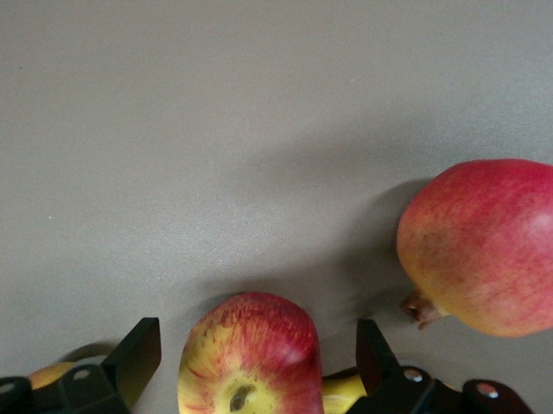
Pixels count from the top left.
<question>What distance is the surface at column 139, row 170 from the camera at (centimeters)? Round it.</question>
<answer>20cm</answer>
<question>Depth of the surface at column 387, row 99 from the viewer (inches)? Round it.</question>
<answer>7in</answer>
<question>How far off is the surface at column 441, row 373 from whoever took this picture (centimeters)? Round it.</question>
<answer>19cm</answer>
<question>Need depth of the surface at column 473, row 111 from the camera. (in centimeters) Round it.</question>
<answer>18cm</answer>
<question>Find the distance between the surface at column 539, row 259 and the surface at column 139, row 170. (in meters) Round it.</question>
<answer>0.20m</answer>
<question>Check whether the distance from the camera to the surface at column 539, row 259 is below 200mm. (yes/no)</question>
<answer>yes</answer>
